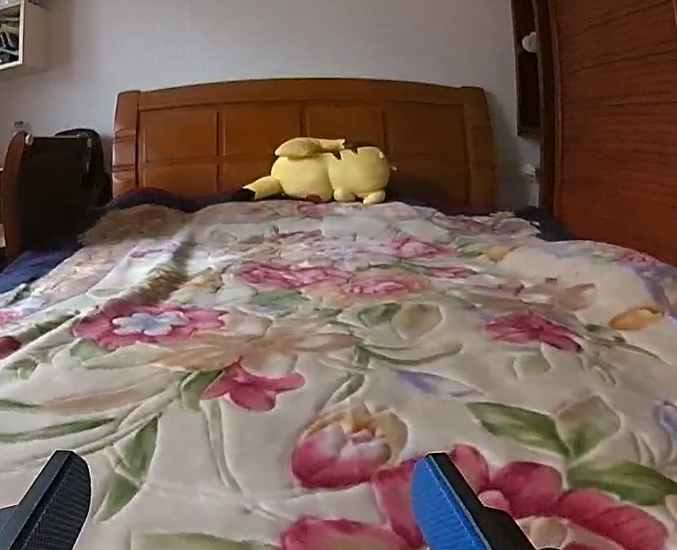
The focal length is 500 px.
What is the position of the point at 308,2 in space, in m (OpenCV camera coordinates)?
(-0.073, -1.044, 1.743)

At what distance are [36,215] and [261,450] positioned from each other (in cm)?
112.0

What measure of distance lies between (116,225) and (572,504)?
4.560 ft

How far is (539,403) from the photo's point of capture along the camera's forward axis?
44.5cm

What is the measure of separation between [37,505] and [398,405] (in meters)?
0.391

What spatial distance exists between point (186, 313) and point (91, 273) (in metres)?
0.402

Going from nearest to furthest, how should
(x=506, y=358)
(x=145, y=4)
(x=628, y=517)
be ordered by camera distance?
(x=628, y=517), (x=506, y=358), (x=145, y=4)

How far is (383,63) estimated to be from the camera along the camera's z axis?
180.7 cm

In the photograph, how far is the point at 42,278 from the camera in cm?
92.1

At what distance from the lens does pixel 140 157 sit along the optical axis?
5.664 ft

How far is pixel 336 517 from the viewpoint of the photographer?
293mm

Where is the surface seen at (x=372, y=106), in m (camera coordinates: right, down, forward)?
(0.139, -0.611, 1.776)

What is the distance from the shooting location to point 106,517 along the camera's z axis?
0.880ft

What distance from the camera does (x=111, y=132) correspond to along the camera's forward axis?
1.771m

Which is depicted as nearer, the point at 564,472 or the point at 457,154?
the point at 564,472

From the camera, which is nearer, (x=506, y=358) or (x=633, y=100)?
(x=506, y=358)

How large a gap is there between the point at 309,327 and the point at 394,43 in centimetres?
152.1

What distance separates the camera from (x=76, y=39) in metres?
1.679

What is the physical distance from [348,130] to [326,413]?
1.486 meters

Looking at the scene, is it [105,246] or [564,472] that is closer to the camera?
[564,472]

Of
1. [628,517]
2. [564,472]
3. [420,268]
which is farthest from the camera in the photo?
[420,268]

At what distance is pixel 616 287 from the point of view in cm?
72.0

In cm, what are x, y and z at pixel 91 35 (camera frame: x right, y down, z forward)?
(-93.0, -98.8, 168.5)
